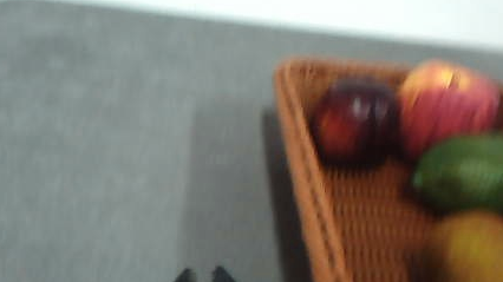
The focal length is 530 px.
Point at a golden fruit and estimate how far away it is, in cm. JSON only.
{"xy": [488, 275], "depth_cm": 24.4}
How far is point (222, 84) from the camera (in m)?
0.527
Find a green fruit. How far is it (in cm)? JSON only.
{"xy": [478, 174], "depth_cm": 32.5}
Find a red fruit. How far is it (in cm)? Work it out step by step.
Pixel: (446, 106)
Edges: (401, 117), (492, 82)
Size in pixels = √((492 − 401)² + (117 − 82)²) = 97 px
Actual size ≈ 7.1 cm
Distance from the camera = focal length × actual size ÷ size in pixels = 530 × 7.1 ÷ 97 = 38.8 cm
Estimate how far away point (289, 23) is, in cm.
71.5
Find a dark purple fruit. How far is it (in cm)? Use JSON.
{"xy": [354, 120], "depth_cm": 36.3}
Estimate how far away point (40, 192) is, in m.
0.342
